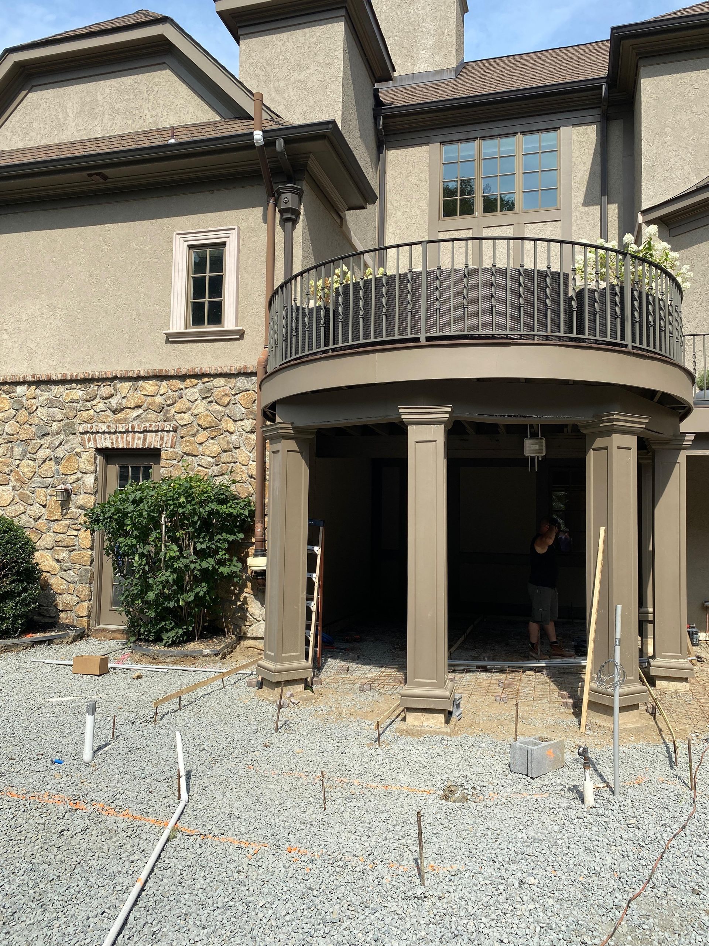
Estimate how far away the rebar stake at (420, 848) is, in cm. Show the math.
Edge pixels: (418, 810), (422, 886)
Physical span ≈ 38.3 cm
Span in the image = √((422 − 418)² + (886 − 810)²) = 76 px
Focal length ≈ 670 px
Depth = focal length × physical span / span in the image = 670 × 38.3 / 76 = 337.6 cm
